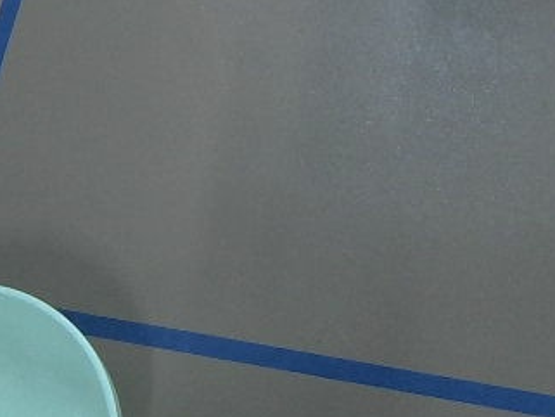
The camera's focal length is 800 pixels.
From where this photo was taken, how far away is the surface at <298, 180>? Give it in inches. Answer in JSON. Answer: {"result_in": 15.4}
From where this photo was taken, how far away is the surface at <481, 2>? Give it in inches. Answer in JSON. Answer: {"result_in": 15.8}
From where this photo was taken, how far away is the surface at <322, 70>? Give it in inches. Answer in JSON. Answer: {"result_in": 15.8}
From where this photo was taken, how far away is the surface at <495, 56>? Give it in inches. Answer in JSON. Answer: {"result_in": 15.5}
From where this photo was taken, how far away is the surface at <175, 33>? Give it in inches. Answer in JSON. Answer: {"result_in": 16.4}
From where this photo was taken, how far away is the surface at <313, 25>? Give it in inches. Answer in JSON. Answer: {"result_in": 16.1}
